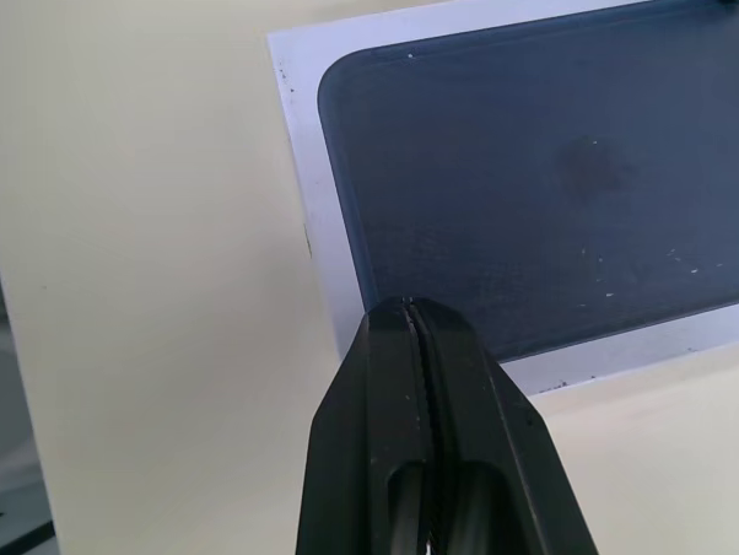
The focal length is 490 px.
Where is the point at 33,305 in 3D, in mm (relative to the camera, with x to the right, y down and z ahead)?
(-88, 7, 125)

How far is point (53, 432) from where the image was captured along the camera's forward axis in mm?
122

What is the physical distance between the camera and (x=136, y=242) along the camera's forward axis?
0.132 metres

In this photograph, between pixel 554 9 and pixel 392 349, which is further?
pixel 554 9

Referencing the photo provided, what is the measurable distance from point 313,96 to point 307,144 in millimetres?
11

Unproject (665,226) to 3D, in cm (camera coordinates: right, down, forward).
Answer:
(6.6, -1.1, 10.8)

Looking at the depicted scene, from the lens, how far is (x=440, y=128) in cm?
10.9

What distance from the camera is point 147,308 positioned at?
0.425 ft

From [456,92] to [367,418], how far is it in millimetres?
80

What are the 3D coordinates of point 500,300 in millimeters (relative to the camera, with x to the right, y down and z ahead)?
(27, 5, 102)

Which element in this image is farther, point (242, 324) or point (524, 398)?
point (242, 324)

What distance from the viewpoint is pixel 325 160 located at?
0.105m

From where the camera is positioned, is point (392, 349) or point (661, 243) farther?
point (661, 243)

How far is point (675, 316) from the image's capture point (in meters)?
0.105

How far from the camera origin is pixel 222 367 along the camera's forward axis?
0.128 m

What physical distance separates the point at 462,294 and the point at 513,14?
6.8 centimetres

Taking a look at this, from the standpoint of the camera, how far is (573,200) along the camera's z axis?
0.107m

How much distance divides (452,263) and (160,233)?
8.1 centimetres

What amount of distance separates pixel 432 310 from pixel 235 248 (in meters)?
0.070

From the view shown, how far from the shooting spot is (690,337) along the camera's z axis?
105 mm
